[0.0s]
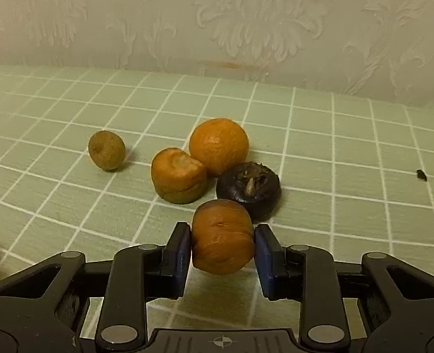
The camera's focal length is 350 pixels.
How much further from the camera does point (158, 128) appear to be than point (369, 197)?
6.2 cm
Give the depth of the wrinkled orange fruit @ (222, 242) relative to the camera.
13.1 cm
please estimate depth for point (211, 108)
30.7 cm
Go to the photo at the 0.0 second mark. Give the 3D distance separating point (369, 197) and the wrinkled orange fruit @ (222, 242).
14.0 cm
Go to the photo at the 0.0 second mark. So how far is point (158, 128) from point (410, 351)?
26.1 cm
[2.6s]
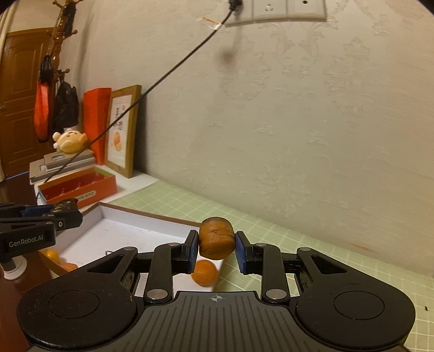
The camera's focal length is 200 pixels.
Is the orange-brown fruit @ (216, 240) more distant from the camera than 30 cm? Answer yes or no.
no
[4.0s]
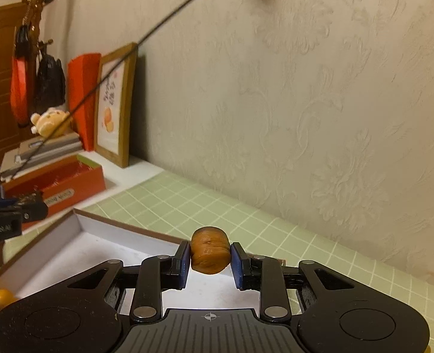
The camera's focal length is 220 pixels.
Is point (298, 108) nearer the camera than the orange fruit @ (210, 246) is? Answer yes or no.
no
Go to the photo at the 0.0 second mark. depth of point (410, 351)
5.1 cm
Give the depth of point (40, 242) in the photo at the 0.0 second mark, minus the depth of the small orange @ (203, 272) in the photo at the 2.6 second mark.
-8.7 cm
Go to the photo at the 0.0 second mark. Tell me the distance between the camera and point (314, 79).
35.1 cm
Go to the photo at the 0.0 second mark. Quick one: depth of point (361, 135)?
27.8 cm
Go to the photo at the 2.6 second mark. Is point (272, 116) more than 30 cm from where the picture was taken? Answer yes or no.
yes
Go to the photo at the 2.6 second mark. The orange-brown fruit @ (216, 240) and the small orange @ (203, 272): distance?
18.5 cm
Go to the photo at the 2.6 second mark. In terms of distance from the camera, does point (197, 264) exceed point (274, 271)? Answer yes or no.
yes
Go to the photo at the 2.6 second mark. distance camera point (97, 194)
53.0 cm
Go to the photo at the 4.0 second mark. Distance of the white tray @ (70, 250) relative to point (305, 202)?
39.9 cm
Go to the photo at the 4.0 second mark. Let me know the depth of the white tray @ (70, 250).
28.2 cm
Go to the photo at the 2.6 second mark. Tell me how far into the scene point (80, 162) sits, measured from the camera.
79.1 cm
